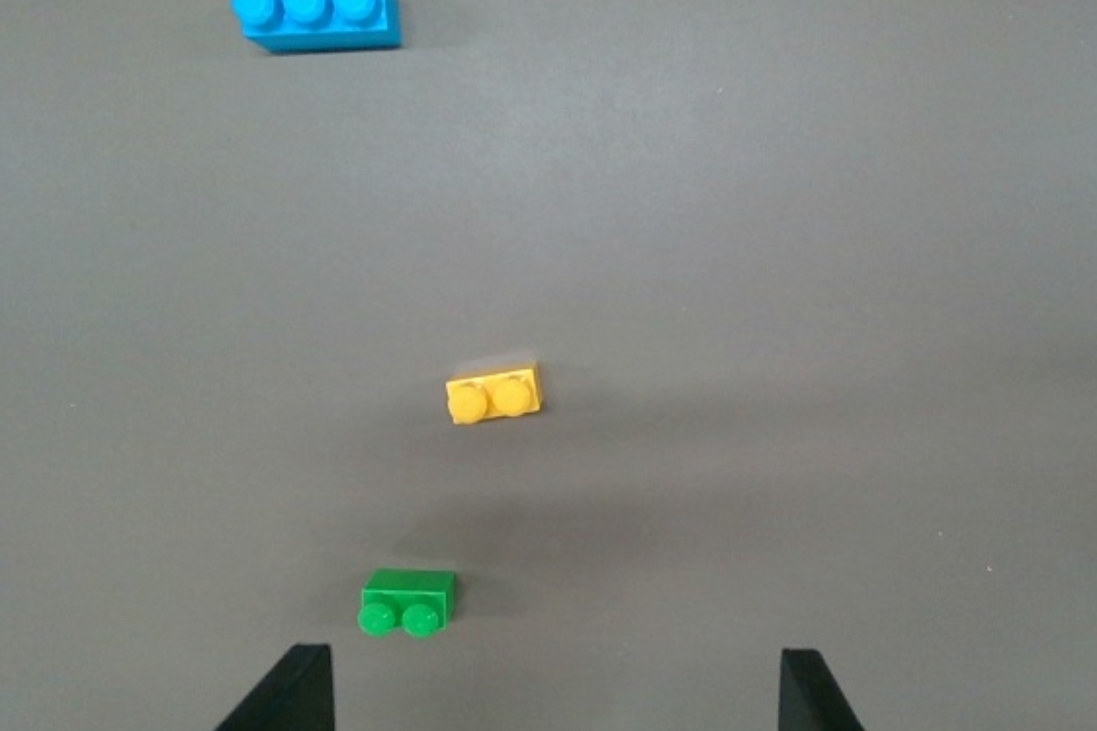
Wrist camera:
(1) The green brick located at (413, 602) width (mm)? No need to be exact. Answer in JSON.
Solution: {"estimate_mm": 65}
(2) Depth reading at the yellow block (mm)? No need to be exact. Answer in JSON.
Solution: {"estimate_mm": 530}
